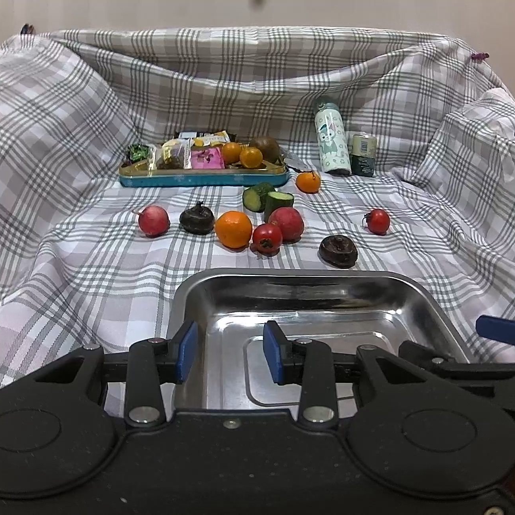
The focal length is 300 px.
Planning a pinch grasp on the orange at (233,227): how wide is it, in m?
About 0.039 metres, judging by the image.
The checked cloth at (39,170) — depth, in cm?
Its depth is about 36.2 centimetres.
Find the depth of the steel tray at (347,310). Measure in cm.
It's 27.8 centimetres away.
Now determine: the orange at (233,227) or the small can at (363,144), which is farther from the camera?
The small can, I'd say.
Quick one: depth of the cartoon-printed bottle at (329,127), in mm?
Roughly 567 millimetres from the viewpoint.
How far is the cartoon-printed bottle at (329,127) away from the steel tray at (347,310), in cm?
roughly 45.0 centimetres
